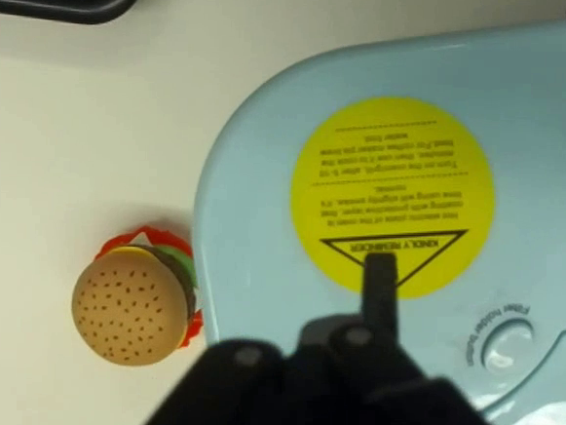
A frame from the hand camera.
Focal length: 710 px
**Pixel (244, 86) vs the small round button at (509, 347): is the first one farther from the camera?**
yes

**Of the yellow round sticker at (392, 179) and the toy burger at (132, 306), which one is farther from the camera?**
The toy burger, it's more distant.

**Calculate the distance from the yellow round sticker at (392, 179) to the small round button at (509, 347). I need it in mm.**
approx 66 millimeters

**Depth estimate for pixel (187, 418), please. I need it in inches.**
Roughly 4.1 inches from the viewpoint.

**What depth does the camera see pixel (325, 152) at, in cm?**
About 22.6 centimeters from the camera.

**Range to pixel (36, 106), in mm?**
472 millimeters, roughly.

